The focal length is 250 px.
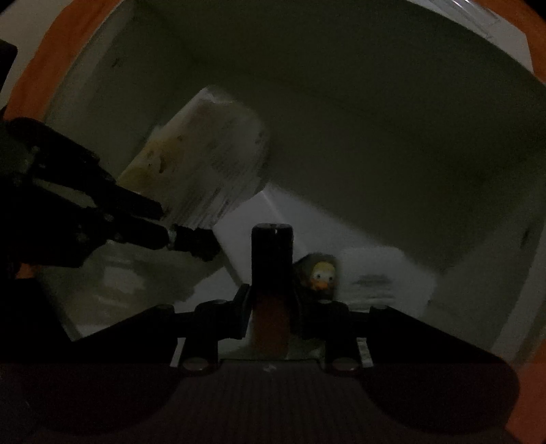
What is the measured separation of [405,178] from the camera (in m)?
0.182

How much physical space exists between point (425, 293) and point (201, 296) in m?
0.192

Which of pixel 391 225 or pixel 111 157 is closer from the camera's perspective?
pixel 391 225

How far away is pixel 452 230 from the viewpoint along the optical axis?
0.170 metres

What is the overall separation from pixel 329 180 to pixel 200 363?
170 mm

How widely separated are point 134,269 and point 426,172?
0.953 feet

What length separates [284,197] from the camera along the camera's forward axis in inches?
8.09

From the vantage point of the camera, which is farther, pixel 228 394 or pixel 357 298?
pixel 357 298

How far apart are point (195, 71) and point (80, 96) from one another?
13.3 centimetres

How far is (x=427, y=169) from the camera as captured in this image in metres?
0.178

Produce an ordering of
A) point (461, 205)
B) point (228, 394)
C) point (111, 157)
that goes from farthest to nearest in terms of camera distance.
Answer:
point (111, 157)
point (461, 205)
point (228, 394)

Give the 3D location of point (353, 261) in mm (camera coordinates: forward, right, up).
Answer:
(185, 59, -22)

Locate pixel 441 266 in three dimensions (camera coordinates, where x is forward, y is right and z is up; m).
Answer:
(0.172, 0.133, -0.027)

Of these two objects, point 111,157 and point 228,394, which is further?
point 111,157

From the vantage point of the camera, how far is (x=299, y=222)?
0.661 feet

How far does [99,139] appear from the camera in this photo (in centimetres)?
21.9

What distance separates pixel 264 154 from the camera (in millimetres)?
210

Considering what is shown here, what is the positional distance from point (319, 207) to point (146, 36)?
0.256m

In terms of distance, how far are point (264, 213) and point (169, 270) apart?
0.112 metres

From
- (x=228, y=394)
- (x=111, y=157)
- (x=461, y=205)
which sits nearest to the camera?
(x=228, y=394)

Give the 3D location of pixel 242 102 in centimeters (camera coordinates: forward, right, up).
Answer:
(22.1, -3.1, 12.3)

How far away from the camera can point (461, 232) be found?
0.549ft

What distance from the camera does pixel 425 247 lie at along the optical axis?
176 mm
